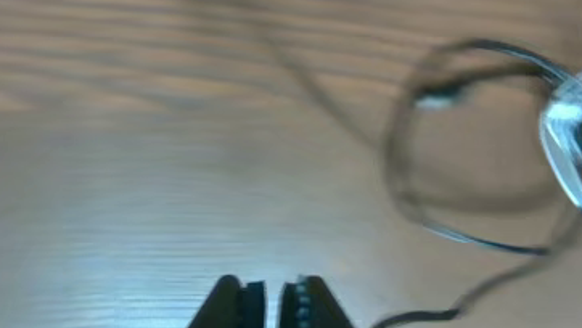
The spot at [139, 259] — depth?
around 32.5cm

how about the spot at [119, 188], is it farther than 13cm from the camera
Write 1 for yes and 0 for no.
1

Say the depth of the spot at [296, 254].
around 34.2cm

